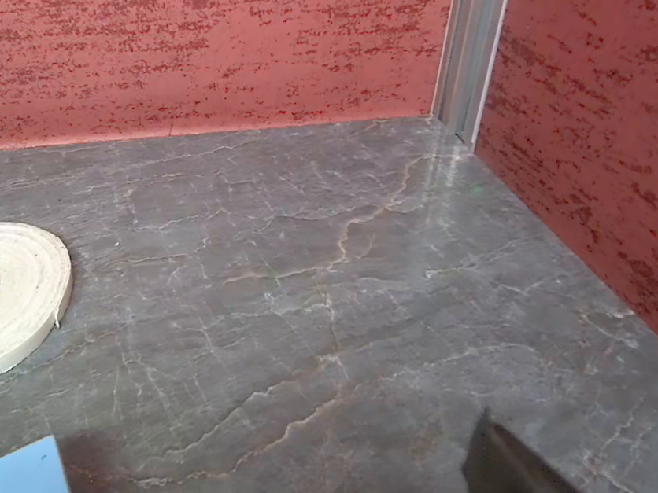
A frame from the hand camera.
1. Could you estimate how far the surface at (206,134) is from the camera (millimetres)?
458 millimetres
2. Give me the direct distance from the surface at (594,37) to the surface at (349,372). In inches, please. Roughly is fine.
11 inches
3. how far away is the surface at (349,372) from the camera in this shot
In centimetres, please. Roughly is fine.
29 centimetres
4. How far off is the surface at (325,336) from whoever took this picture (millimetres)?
305 millimetres
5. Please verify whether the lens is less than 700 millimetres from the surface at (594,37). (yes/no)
Yes
